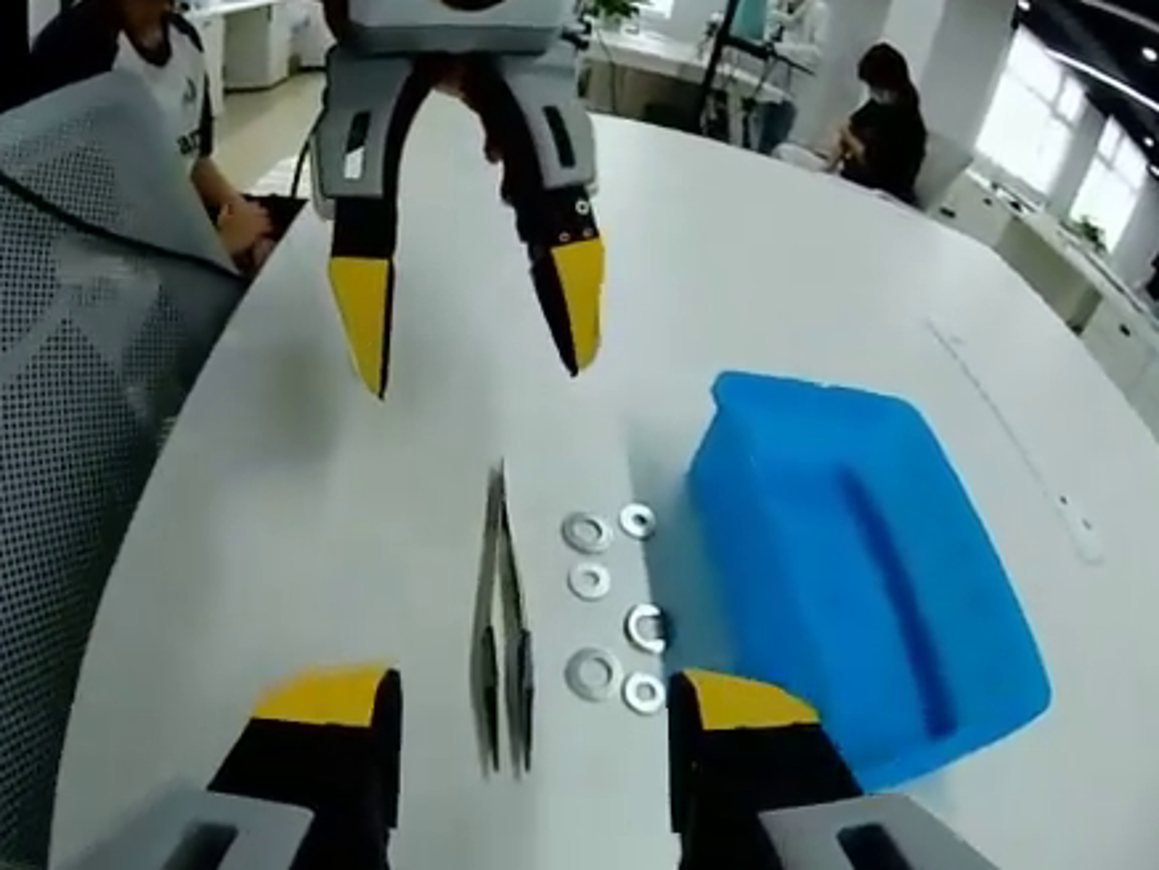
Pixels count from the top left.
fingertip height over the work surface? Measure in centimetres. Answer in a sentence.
The fingertips are 5.1 cm off the work surface.
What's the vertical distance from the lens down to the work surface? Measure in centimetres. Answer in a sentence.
The camera is 18.0 cm above the work surface.
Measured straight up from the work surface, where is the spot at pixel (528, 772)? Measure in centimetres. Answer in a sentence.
Relative to the work surface, the height of the spot at pixel (528, 772) is 0.0 cm.
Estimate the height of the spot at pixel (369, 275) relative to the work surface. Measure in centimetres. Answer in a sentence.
Measured up from the work surface, the spot at pixel (369, 275) is at 8.2 cm.
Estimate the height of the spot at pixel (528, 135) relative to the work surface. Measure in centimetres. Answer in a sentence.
Measured up from the work surface, the spot at pixel (528, 135) is at 12.3 cm.
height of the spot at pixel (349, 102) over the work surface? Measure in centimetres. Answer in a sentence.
Measured up from the work surface, the spot at pixel (349, 102) is at 13.1 cm.
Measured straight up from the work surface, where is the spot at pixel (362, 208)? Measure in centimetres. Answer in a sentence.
Measured up from the work surface, the spot at pixel (362, 208) is at 10.0 cm.
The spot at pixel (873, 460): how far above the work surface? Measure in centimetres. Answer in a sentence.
Measured up from the work surface, the spot at pixel (873, 460) is at 2.0 cm.
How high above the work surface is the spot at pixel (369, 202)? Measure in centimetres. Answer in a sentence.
The spot at pixel (369, 202) is 10.1 cm above the work surface.
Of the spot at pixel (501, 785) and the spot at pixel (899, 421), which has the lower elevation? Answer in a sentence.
Of the spot at pixel (501, 785) and the spot at pixel (899, 421), the spot at pixel (501, 785) is lower.
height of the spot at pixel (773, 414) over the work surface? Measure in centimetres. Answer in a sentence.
Measured up from the work surface, the spot at pixel (773, 414) is at 3.9 cm.
